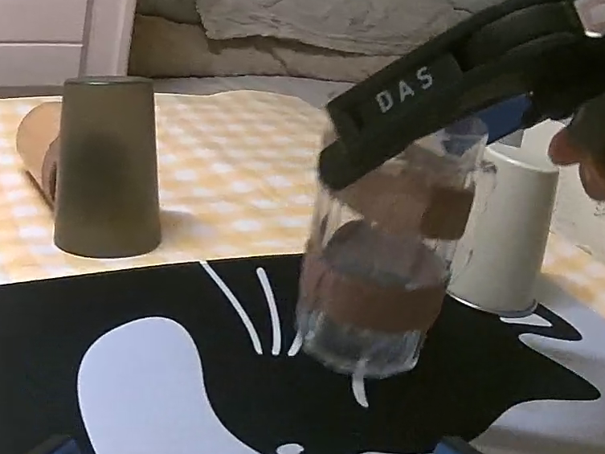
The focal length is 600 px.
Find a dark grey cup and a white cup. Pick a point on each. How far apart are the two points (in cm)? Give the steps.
Dark grey cup: at (107, 165), depth ≈ 36.6 cm
White cup: at (511, 233), depth ≈ 37.6 cm
Difference across the image ≈ 26.9 cm
Depth difference = 37.6 − 36.6 = 1.0 cm
Distance = √(difference across the image² + depth difference²) = √(26.9² + 1.0²) = 26.9 cm
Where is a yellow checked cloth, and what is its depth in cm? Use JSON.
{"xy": [242, 145], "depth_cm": 63.8}
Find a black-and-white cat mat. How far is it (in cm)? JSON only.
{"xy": [177, 442], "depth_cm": 24.8}
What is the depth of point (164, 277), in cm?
36.4
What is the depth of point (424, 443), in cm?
27.0
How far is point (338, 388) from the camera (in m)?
0.30
